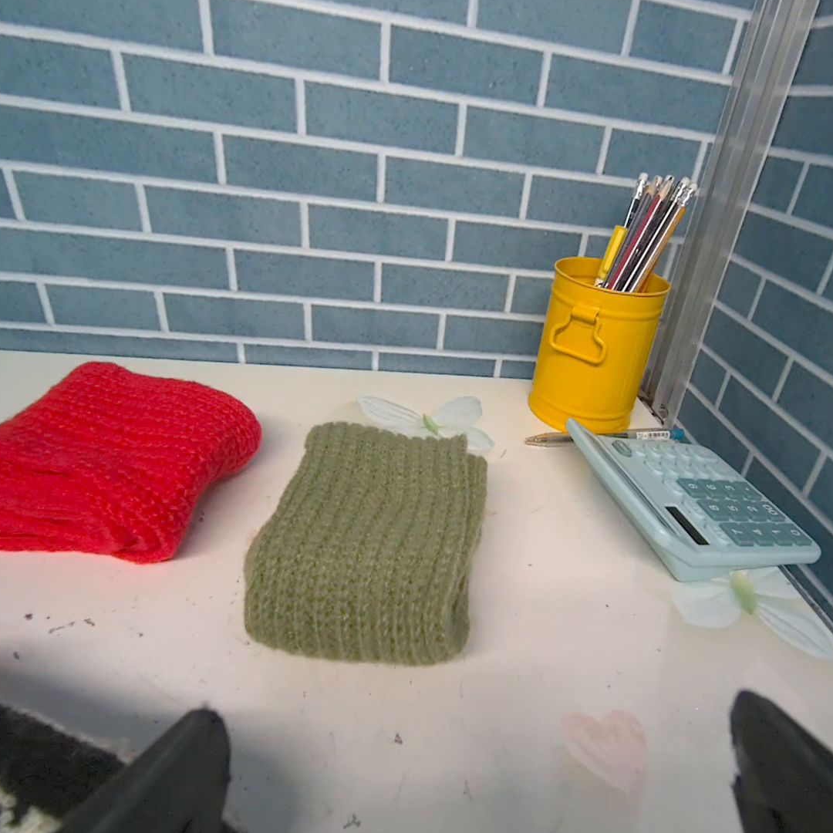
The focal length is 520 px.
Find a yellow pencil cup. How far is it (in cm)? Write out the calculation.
Pixel: (598, 324)
Endpoints: (542, 334), (646, 362)
Span in the image = √((646 - 542)² + (362 - 334)²) = 108 px
True span ≈ 8.8 cm
Distance = focal length × true span / span in the image = 520 × 8.8 / 108 = 42.4 cm
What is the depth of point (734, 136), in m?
0.444
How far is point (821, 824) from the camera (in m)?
0.070
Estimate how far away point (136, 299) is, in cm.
46.0
